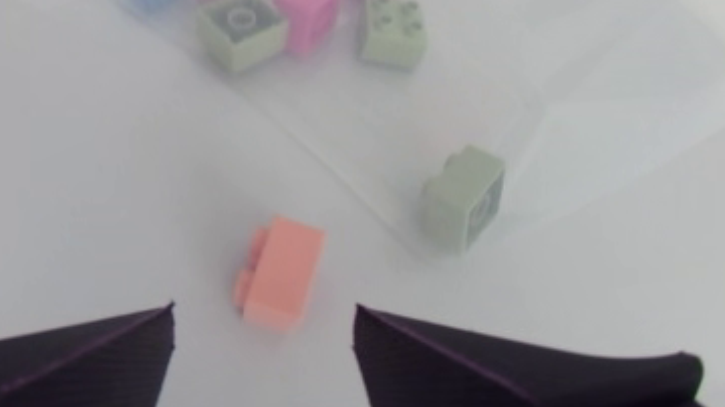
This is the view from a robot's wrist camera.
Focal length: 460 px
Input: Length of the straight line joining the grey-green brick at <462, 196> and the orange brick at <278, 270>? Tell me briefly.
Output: Roughly 7.5cm in a straight line.
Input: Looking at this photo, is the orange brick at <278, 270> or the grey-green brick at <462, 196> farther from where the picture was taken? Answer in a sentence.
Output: That would be the grey-green brick.
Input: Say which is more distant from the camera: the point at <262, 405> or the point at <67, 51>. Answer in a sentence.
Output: It's the point at <67, 51>.
